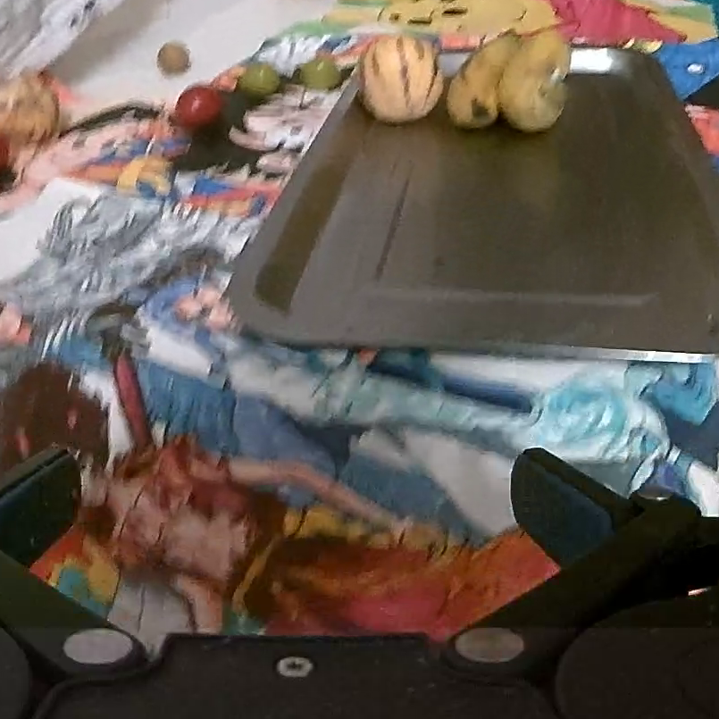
If the wrist rolled 180 degrees so the camera is upside down, would the striped melon show up to the right or left of the red apple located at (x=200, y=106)?
left
The arm nudges the banana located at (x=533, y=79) directly toward the red apple. In which image direction does the banana move, left or right?
left
Seen from behind a backlit sign showing this photo, does the banana appear to the left or right of the striped melon?
left
